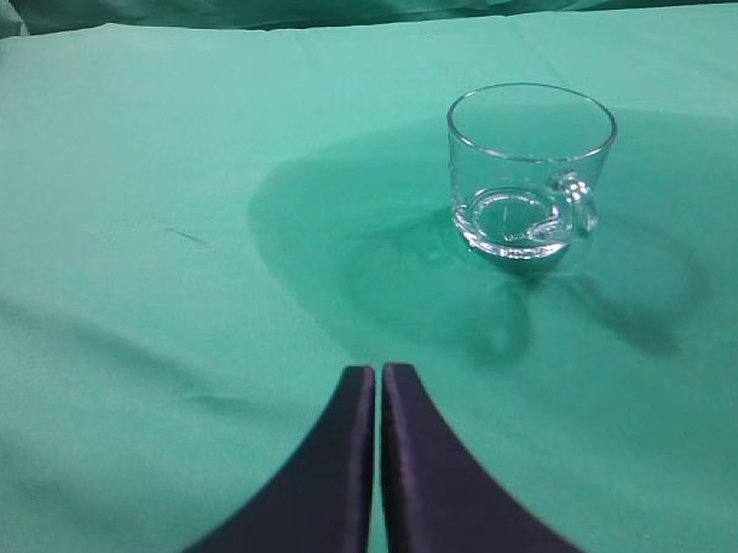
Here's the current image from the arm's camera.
The difference in camera distance, the spot at column 621, row 41 minus the green cloth at column 163, row 223, is 18.5 cm.
Seen from the camera, the spot at column 87, row 355 lies at a depth of 30.0 cm.
In this image, the depth of the spot at column 117, row 456 is roughly 25.9 cm.
distance from the green cloth at column 163, row 223 to the spot at column 87, row 355 is roughly 11.0 cm
